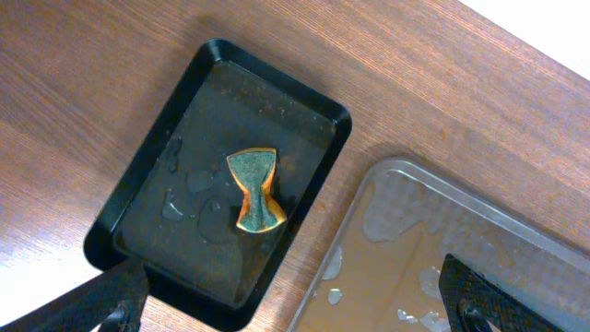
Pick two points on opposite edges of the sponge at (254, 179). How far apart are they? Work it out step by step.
Physical size ≈ 9.2 cm
Opposite edges: (250, 148), (263, 231)
Size in the image = √((263 − 250)² + (231 − 148)²) = 84 px
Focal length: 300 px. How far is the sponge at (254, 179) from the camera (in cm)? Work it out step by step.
Depth = focal length × physical size / size in the image = 300 × 9.2 / 84 = 32.9 cm
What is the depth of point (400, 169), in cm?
37.3
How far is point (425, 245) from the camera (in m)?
0.372
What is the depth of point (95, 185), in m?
0.338
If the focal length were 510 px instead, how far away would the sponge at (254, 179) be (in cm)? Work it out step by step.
Depth = focal length × physical size / size in the image = 510 × 9.2 / 84 = 55.9 cm
